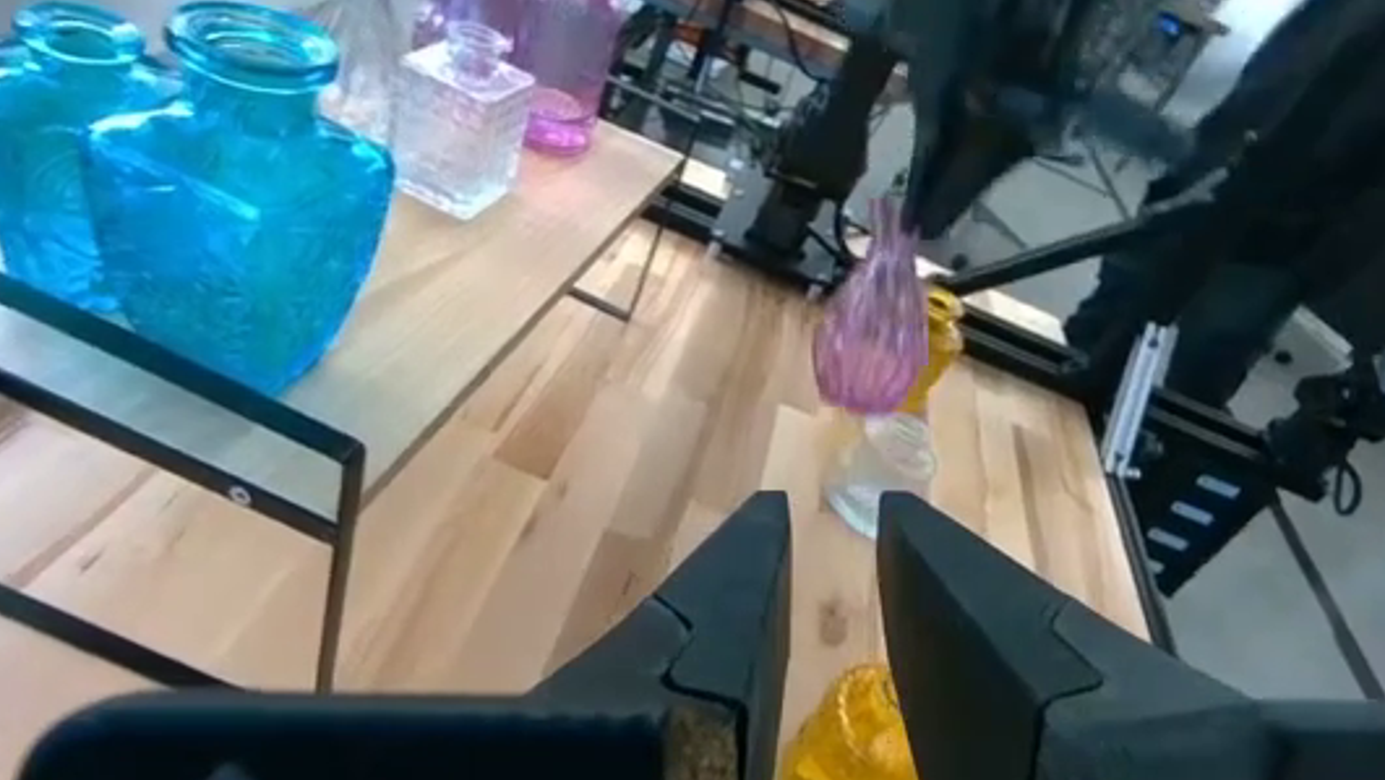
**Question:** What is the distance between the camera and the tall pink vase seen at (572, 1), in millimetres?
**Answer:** 498 mm

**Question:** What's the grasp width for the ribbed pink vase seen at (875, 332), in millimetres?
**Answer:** 49 mm

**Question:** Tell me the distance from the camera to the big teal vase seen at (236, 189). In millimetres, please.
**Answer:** 251 mm

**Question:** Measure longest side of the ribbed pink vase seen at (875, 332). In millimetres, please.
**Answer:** 88 mm

